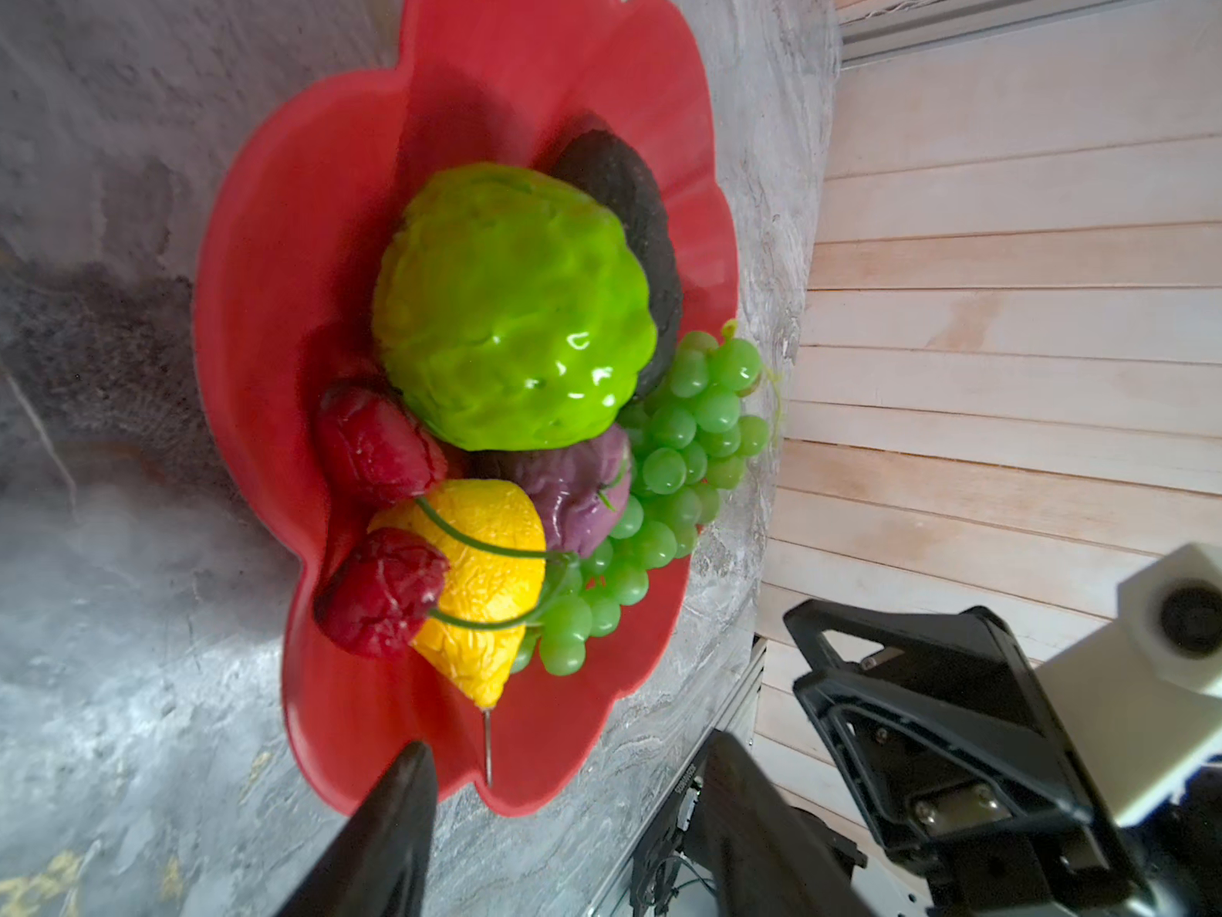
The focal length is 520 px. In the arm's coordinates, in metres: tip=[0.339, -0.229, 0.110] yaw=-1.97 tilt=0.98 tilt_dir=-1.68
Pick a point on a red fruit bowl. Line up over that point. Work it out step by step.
Red fruit bowl: pixel (519, 69)
Going straight down, the gripper lands at: (352, 654)
Error right in the picture ~ 0.065 m
Error up in the picture ~ 0.141 m
Picture right, in the arm's axes = (cos(yaw), sin(yaw)) = (cos(-1.97), sin(-1.97)) = (-0.389, -0.921)
Picture up, in the arm's axes = (-sin(yaw), cos(yaw)) = (0.921, -0.389)
Move = error right * picture right + error up * picture up = 0.065 * (-0.389, -0.921) + 0.141 * (0.921, -0.389) = (0.105, -0.115) m
Target = tip + move = (0.339, -0.229) + (0.105, -0.115) = (0.444, -0.344) m
Distance to move = sqrt(0.105**2 + (-0.115)**2) = 0.156 m
Lined up before the move (within 0.02 m)? 0.156 >= 0.02, so no
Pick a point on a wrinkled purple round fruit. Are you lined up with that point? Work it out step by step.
Wrinkled purple round fruit: pixel (576, 481)
Going straight down, the gripper lands at: (352, 654)
Error right in the picture ~ 0.071 m
Error up in the picture ~ 0.029 m
Picture right, in the arm's axes = (cos(yaw), sin(yaw)) = (cos(-1.97), sin(-1.97)) = (-0.389, -0.921)
Picture up, in the arm's axes = (-sin(yaw), cos(yaw)) = (0.921, -0.389)
Move = error right * picture right + error up * picture up = 0.071 * (-0.389, -0.921) + 0.029 * (0.921, -0.389) = (-0.001, -0.077) m
Target = tip + move = (0.339, -0.229) + (-0.001, -0.077) = (0.338, -0.306) m
Distance to move = sqrt((-0.001)**2 + (-0.077)**2) = 0.077 m
Lined up (within 0.02 m)? 0.077 >= 0.02, so no
